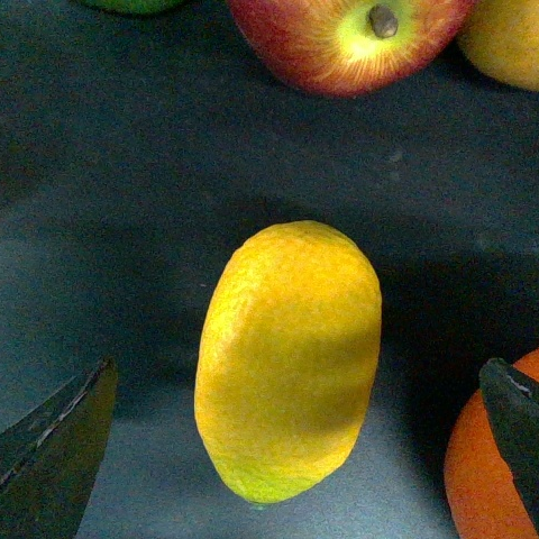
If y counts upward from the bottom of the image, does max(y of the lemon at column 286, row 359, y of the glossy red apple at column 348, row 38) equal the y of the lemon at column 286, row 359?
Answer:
no
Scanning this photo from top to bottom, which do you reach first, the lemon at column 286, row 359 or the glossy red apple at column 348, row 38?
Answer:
the glossy red apple
